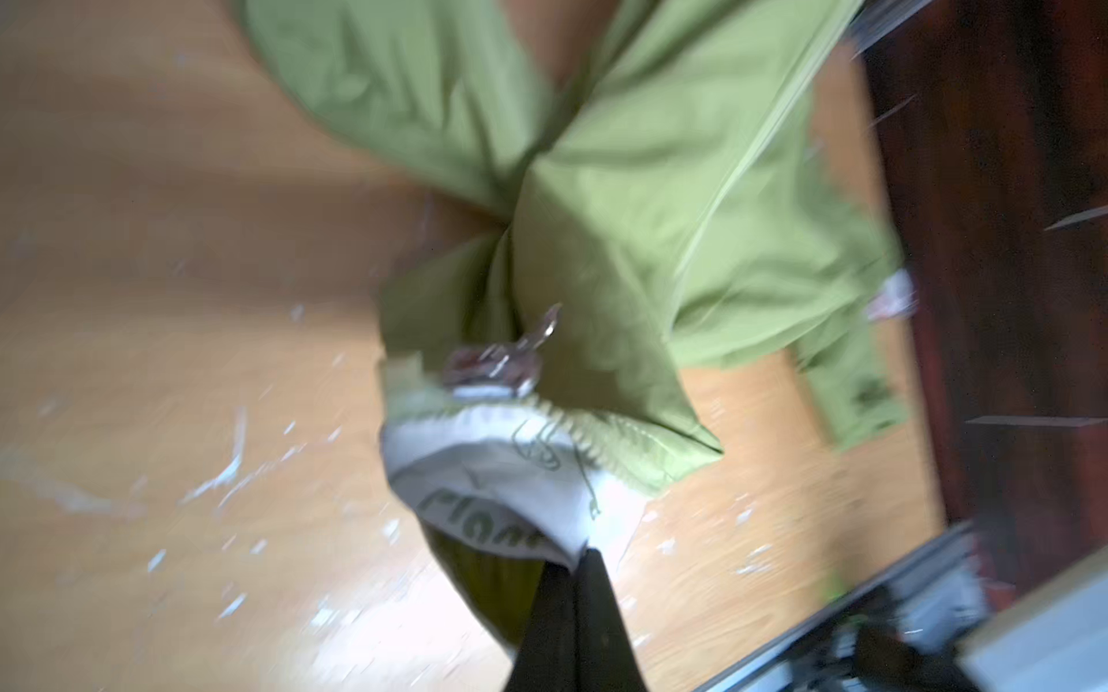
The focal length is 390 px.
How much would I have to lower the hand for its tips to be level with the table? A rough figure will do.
21 centimeters
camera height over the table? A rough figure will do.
31 centimeters
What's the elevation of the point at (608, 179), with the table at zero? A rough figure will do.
10 centimeters
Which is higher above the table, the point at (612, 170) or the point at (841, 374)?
The point at (612, 170)
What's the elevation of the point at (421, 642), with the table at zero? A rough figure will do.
0 centimeters
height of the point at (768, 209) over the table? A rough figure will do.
5 centimeters
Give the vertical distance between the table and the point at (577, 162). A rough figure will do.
9 centimeters
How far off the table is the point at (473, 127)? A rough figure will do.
4 centimeters
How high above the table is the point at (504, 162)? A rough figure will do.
4 centimeters
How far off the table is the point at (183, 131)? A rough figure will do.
0 centimeters
